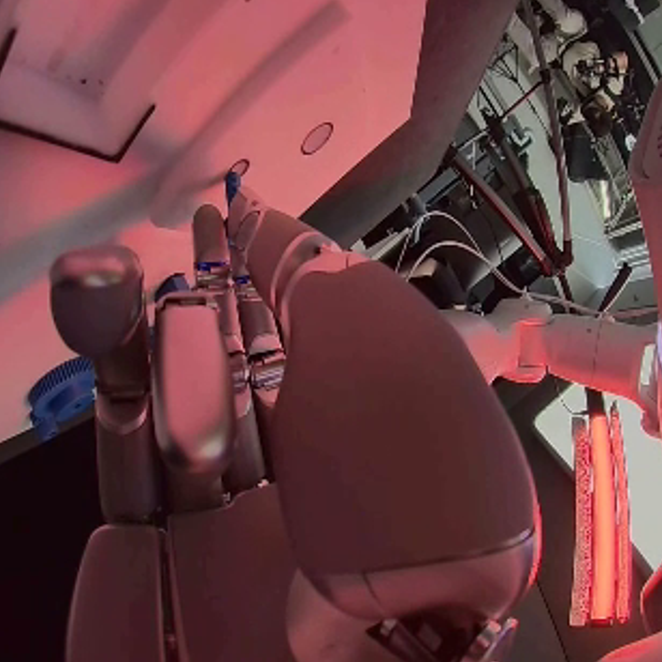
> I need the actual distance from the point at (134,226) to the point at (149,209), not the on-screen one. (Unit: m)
0.010m.
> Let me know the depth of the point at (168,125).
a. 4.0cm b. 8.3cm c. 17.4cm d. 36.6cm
b
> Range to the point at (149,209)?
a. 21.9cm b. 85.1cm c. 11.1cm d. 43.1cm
c
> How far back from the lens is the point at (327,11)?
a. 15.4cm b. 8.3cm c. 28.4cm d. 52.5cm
b
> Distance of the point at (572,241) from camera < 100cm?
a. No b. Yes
b
